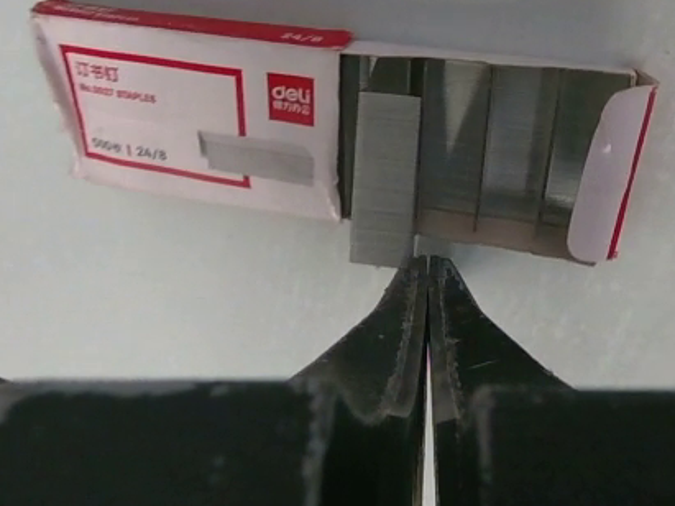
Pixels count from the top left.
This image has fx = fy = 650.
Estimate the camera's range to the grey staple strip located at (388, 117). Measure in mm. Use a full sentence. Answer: From the viewpoint of this photo, the grey staple strip located at (388, 117) is 126 mm away.
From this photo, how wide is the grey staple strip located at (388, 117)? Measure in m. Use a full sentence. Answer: From the image, the width of the grey staple strip located at (388, 117) is estimated at 0.013 m.
